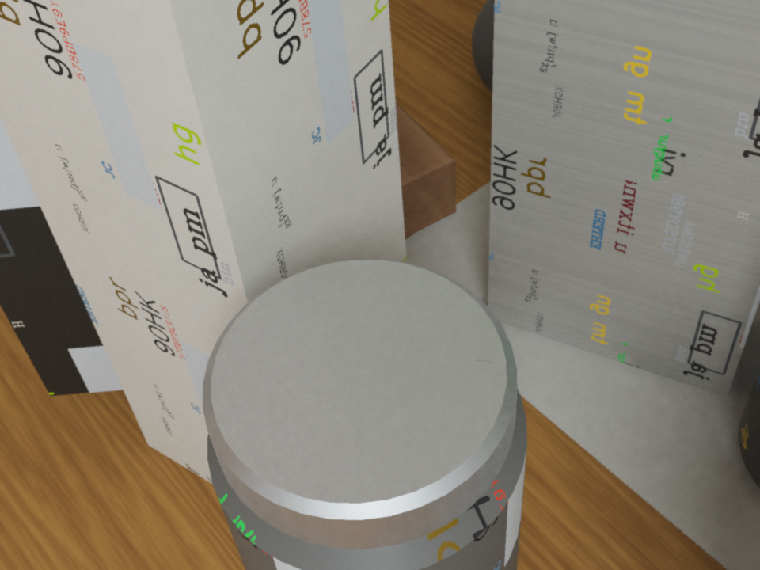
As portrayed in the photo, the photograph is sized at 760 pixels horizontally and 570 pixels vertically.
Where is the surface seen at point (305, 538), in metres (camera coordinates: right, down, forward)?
(-0.013, 0.045, 0.184)

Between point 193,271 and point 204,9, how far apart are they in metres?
0.076

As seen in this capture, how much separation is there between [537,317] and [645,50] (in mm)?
127

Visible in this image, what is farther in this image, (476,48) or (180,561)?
(476,48)

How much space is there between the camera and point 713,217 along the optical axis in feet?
0.989

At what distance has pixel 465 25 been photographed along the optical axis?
0.505 m

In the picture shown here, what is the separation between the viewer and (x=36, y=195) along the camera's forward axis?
0.267 m

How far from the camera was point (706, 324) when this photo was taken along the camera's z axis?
1.101 ft

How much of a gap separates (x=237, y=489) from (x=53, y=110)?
9.8 centimetres

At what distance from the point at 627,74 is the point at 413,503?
15.2 cm

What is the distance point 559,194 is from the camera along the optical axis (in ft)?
1.060

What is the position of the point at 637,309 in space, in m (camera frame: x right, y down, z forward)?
(0.086, 0.008, 0.346)

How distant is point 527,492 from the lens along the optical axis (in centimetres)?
34.1

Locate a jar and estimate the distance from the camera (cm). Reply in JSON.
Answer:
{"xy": [367, 423], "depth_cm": 18.5}

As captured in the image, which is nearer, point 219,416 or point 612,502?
point 219,416

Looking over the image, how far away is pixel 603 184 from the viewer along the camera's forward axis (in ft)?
1.023

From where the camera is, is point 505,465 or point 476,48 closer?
point 505,465

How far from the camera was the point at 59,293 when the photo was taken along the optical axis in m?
0.335
